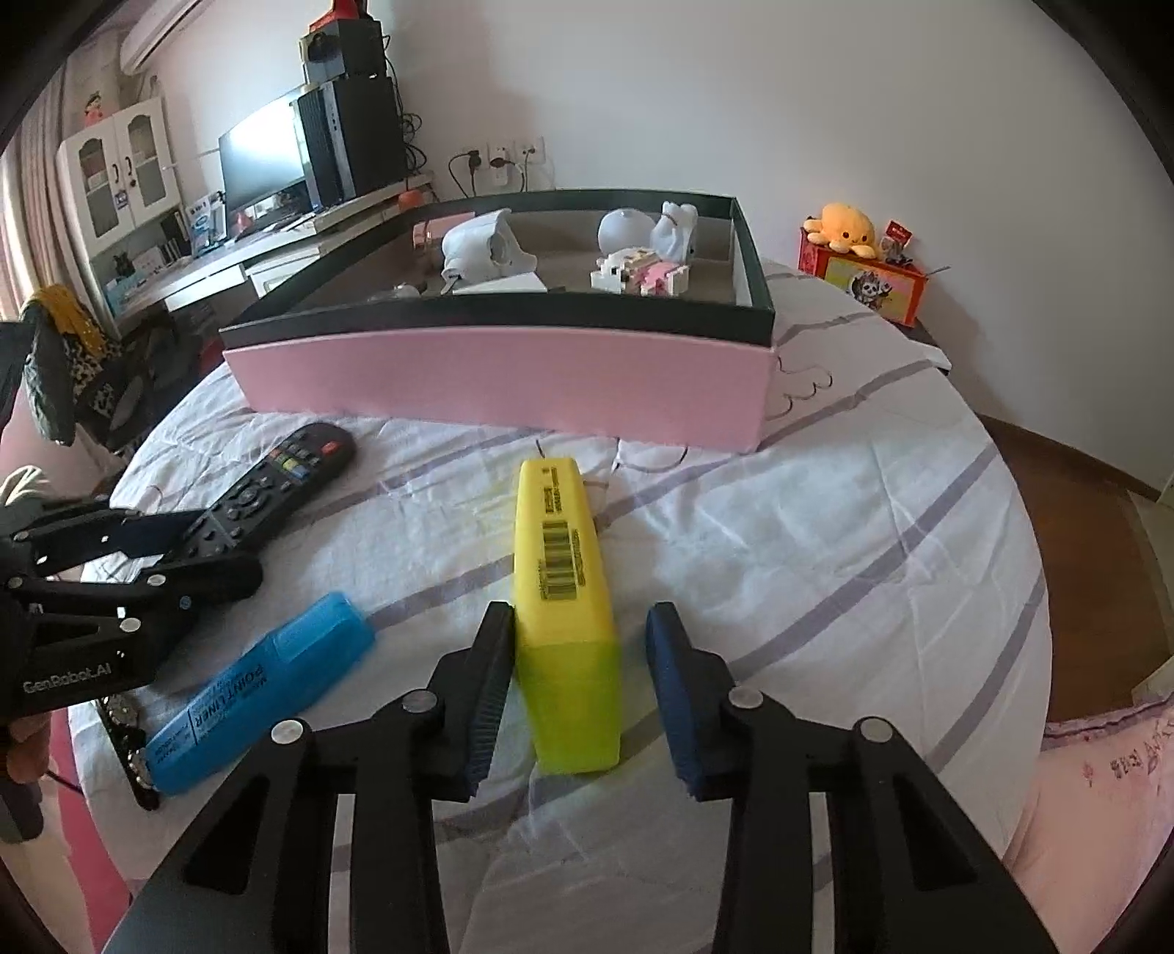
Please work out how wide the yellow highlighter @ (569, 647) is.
0.9 in
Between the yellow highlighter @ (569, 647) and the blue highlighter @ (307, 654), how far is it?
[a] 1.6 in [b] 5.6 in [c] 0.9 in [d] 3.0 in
[d]
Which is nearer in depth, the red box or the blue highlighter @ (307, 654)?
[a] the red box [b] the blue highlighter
[b]
